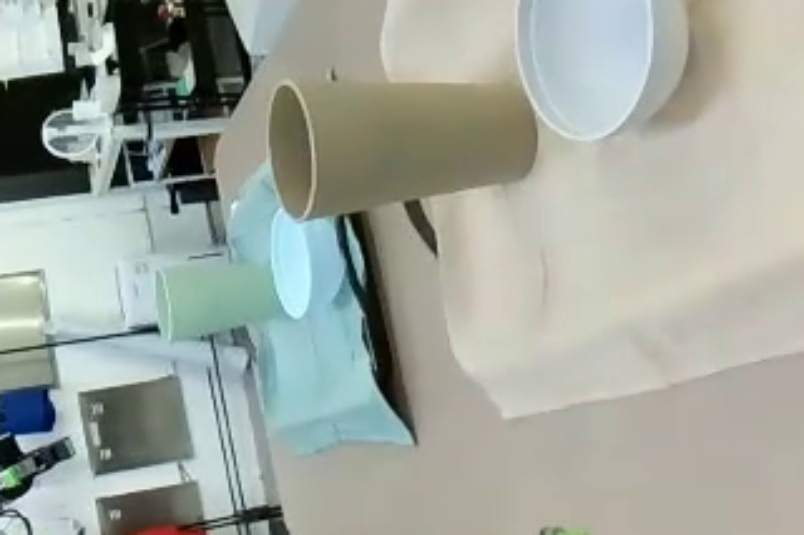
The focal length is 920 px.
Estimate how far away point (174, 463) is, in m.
4.562
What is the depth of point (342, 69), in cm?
86.0
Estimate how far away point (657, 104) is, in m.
0.421
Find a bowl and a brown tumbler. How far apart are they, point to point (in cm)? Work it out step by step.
Bowl: at (604, 31), depth ≈ 47.4 cm
Brown tumbler: at (353, 149), depth ≈ 52.0 cm
Gap across the image ≈ 15.2 cm
Depth gap = 52.0 − 47.4 = 4.6 cm
Total distance = √(gap across the image² + depth gap²) = √(15.2² + 4.6²) = 15.9 cm
